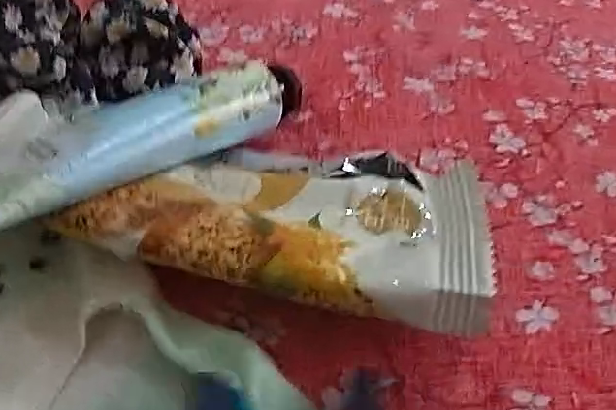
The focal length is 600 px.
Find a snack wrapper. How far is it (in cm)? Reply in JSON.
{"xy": [364, 234], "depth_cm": 13.7}
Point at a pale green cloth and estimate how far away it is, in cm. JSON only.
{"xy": [46, 352], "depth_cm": 13.5}
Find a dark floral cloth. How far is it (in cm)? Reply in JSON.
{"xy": [29, 41], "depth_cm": 15.7}
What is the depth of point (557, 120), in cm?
19.1
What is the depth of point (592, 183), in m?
0.173
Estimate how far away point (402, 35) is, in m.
0.224
